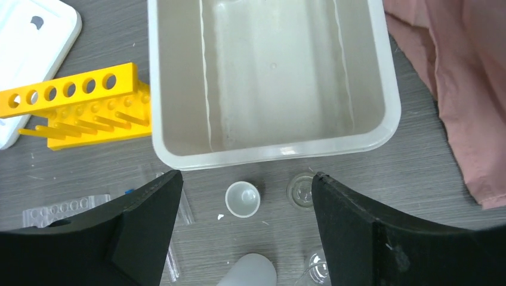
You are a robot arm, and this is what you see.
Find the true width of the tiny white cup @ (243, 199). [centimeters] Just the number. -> 4.6
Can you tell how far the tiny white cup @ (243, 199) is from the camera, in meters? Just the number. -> 0.331
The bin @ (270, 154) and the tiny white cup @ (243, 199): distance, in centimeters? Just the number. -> 13.5
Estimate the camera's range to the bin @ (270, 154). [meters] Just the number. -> 0.213
